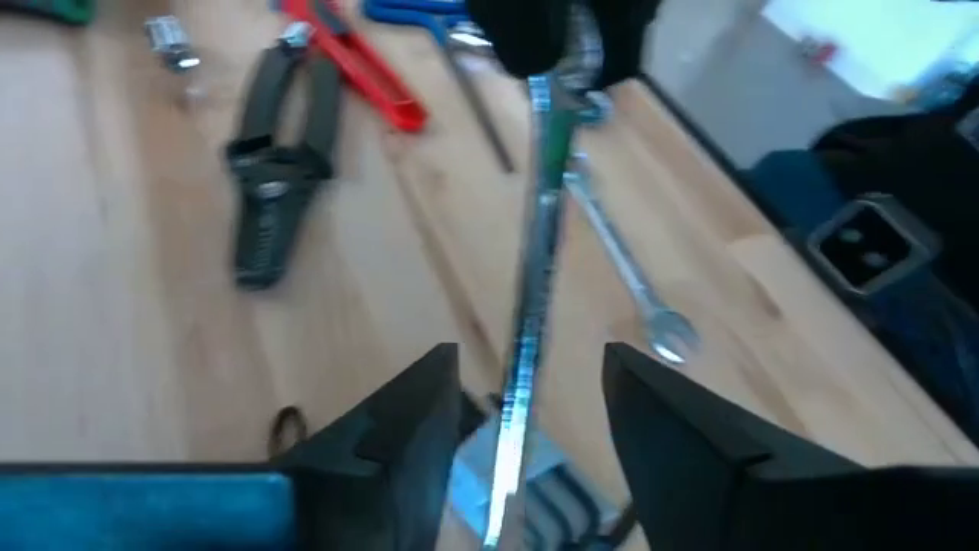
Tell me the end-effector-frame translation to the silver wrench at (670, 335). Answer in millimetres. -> 79 millimetres right, then 56 millimetres down, then 127 millimetres forward
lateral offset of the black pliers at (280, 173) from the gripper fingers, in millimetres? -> 110 millimetres left
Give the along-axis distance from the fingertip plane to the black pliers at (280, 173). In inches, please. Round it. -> 5 inches
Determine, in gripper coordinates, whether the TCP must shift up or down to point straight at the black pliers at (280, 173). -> Up
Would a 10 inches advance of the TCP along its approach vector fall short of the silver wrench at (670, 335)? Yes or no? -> No
